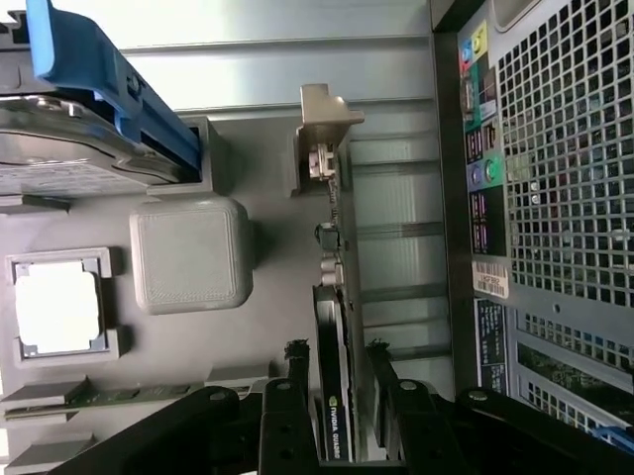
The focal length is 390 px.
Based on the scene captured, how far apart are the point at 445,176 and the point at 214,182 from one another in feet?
0.441

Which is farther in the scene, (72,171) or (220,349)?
(220,349)

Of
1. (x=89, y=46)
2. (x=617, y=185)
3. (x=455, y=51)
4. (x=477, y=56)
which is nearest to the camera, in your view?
(x=89, y=46)

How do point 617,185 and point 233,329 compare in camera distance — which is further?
point 233,329

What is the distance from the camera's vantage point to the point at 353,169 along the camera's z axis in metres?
0.248

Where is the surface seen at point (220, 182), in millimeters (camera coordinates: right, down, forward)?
(-52, -33, 212)

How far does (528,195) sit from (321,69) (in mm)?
144

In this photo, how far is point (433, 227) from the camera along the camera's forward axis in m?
0.249

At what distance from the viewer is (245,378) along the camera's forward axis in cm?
21.4

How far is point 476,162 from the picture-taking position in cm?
22.1

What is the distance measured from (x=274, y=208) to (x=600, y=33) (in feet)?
0.558

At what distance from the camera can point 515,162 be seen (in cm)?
18.5

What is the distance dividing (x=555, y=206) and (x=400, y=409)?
0.389ft

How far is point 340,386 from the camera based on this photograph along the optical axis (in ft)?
0.550

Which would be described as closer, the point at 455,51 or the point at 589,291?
the point at 589,291

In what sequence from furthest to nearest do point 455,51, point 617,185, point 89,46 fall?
1. point 455,51
2. point 617,185
3. point 89,46

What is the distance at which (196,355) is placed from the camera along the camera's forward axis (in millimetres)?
235

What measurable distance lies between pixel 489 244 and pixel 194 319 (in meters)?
0.176

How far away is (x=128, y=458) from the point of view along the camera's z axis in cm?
7.3

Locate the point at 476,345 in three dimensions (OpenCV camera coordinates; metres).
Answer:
(0.099, 0.064, 0.239)

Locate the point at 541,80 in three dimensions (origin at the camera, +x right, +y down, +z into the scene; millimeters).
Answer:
(95, -68, 163)

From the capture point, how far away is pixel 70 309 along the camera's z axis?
21.4 cm

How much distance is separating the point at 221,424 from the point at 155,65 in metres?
0.225
